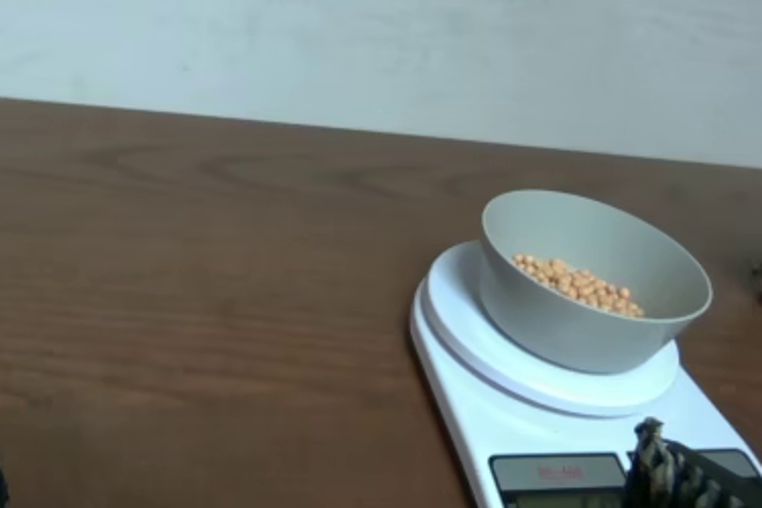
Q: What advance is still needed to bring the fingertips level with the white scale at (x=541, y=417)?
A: 17.6 centimeters
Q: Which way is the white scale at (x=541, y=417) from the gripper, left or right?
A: Right
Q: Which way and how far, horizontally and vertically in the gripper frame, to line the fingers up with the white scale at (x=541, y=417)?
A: Right: 10.7 centimeters, down: 14.2 centimeters
